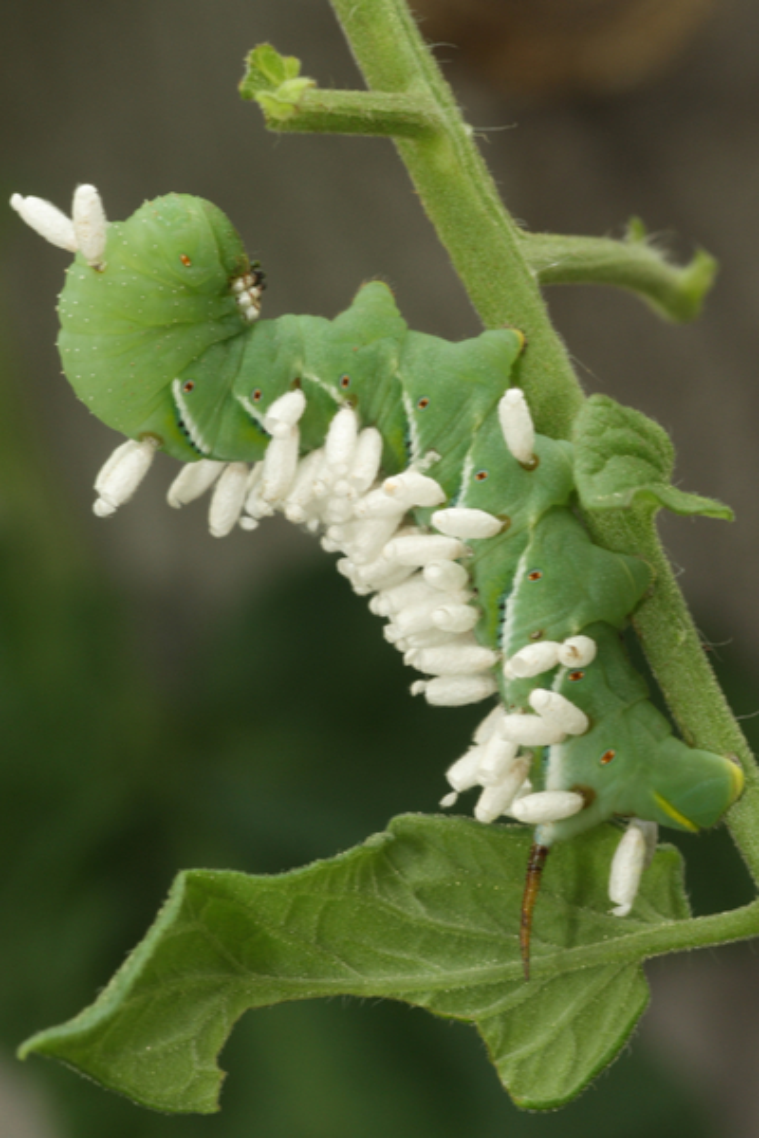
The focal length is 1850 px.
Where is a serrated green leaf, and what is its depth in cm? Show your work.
Position in the image: (386, 947)
Edge pixels: (21, 1049), (687, 913)
Size in pixels = √((687 - 21)² + (1049 - 913)²) = 680 px
Real size ≈ 3.6 cm
Distance from the camera = focal length × real size / size in pixels = 1850 × 3.6 / 680 = 9.8 cm
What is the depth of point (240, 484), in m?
0.11
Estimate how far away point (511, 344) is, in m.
0.10
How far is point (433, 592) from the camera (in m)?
0.10
